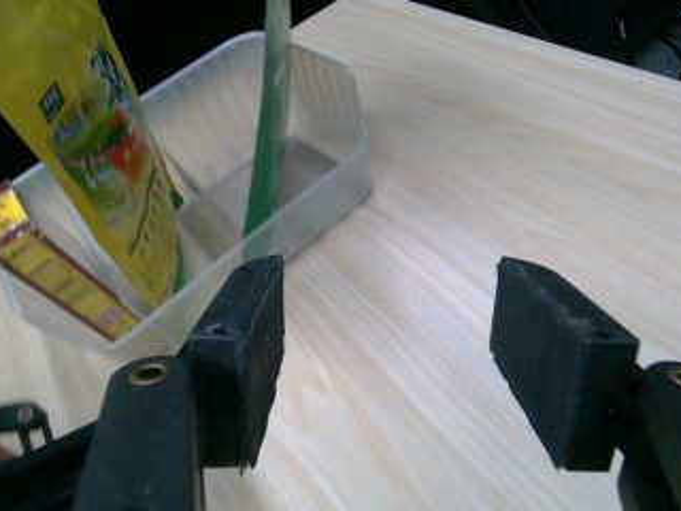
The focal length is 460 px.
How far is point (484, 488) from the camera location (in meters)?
0.217

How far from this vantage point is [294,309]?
306 mm

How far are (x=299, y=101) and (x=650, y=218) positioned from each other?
26.3 cm

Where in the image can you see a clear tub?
(326,128)

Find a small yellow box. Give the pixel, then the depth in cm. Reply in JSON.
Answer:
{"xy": [43, 265], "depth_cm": 22.9}

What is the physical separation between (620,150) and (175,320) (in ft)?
1.034

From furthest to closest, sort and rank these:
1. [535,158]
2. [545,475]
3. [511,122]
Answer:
[511,122] → [535,158] → [545,475]

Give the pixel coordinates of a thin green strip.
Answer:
(271, 118)

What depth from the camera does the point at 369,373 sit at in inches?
10.48

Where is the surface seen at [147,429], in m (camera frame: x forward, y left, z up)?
(0.056, 0.023, -0.021)

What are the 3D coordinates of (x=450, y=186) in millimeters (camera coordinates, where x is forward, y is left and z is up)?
(335, -80, 50)

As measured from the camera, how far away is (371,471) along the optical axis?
9.22 inches

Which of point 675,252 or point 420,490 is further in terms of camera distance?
point 675,252

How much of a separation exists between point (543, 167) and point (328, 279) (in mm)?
171

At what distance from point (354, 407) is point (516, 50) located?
0.345 meters

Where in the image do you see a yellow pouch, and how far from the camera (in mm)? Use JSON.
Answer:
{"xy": [94, 139], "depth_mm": 226}

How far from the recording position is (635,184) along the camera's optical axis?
296 mm

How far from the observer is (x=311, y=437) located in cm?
25.2

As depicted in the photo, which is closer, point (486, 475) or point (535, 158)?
point (486, 475)

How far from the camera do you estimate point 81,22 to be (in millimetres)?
220

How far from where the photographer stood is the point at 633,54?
1300mm
